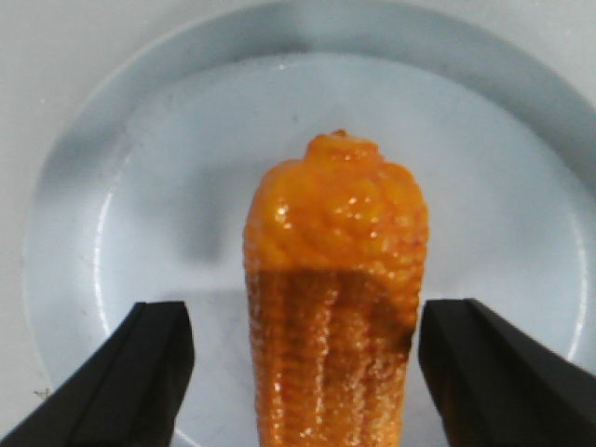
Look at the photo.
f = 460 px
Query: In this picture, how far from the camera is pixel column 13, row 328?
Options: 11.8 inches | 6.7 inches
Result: 6.7 inches
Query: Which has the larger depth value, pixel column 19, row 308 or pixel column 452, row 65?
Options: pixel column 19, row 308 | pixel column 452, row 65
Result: pixel column 19, row 308
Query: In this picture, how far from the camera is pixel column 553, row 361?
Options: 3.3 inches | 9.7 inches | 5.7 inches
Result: 3.3 inches
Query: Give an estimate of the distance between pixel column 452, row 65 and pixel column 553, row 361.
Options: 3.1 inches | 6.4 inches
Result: 3.1 inches
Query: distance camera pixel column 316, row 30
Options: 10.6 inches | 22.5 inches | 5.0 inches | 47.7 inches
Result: 5.0 inches
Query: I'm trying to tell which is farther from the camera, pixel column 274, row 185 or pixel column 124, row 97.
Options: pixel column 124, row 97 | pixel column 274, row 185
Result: pixel column 124, row 97
